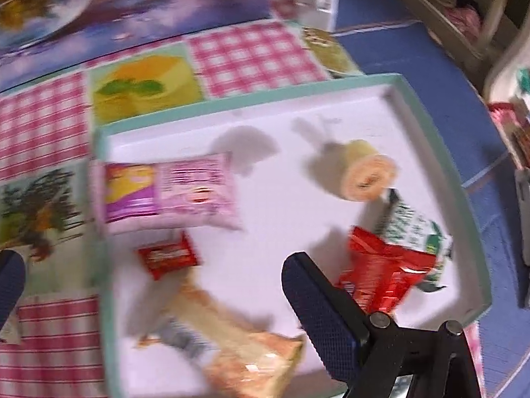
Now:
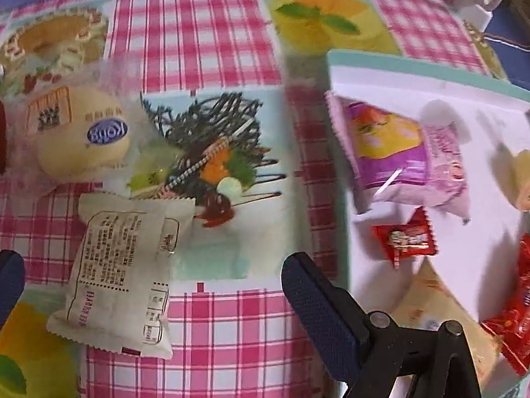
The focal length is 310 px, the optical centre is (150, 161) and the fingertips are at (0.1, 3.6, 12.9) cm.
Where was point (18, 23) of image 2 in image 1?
out of view
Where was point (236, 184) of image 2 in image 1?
[55, 231]
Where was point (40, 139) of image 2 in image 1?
out of view
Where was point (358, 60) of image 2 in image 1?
[134, 123]
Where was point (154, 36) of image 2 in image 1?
[15, 135]
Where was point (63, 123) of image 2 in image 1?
out of view
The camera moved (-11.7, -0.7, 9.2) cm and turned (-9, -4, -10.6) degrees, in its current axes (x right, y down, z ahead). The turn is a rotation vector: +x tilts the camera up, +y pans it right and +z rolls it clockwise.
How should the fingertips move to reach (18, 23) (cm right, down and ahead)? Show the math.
Match in image 1: out of view, so can't triangulate
Depth by eye ≈ 27.0 cm
Right of the camera ≈ -13.3 cm
Down from the camera ≈ -13.9 cm
Offset = (right, down, depth) − fingertips = (-13.3, -13.9, 27.0) − (0.1, 3.6, 12.9) = (-13.4, -17.5, 14.1) cm
If I closed now, would that point be between the fingertips? no
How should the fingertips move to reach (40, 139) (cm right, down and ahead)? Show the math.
Match in image 1: out of view, so can't triangulate
Depth by eye ≈ 15.4 cm
Right of the camera ≈ -5.7 cm
Down from the camera ≈ -1.1 cm
Offset = (right, down, depth) − fingertips = (-5.7, -1.1, 15.4) − (0.1, 3.6, 12.9) = (-5.8, -4.7, 2.5) cm
If I closed now, would that point be between the fingertips? no
